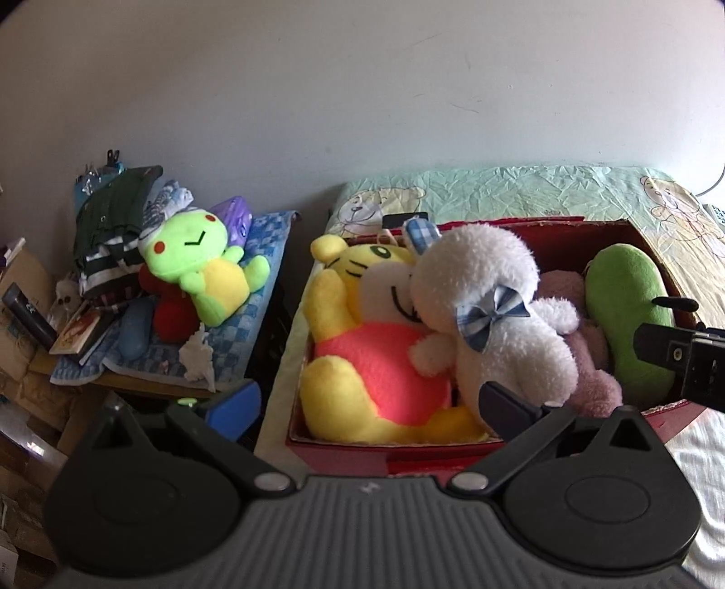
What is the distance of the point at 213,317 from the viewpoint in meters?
0.41

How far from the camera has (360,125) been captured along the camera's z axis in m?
0.59

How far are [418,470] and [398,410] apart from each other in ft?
0.12

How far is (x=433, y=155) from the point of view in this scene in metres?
0.63

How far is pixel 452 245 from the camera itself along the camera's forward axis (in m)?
0.18

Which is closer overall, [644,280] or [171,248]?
[644,280]

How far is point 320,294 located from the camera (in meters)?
0.21

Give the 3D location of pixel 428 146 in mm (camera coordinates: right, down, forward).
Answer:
(107, -309, 615)

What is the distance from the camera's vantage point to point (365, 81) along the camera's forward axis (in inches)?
20.75

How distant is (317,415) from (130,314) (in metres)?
0.51

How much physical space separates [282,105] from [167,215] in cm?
31.3

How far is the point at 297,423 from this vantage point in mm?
182

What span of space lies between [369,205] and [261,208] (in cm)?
31.3

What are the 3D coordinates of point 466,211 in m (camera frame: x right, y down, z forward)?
(0.151, -0.147, 0.523)

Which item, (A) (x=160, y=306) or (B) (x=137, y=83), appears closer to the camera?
(A) (x=160, y=306)

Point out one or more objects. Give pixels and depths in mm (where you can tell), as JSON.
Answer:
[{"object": "green frog plush", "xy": [204, 276], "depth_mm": 420}, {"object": "dark phone", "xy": [405, 221]}, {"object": "red cardboard box", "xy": [589, 231], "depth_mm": 264}, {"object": "side table", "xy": [135, 385], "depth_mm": 420}, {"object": "pink plush", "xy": [589, 362], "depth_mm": 187}, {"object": "pink shirt", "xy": [375, 362], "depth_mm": 197}]

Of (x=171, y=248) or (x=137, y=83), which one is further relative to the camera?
(x=137, y=83)

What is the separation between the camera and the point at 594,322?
0.734ft
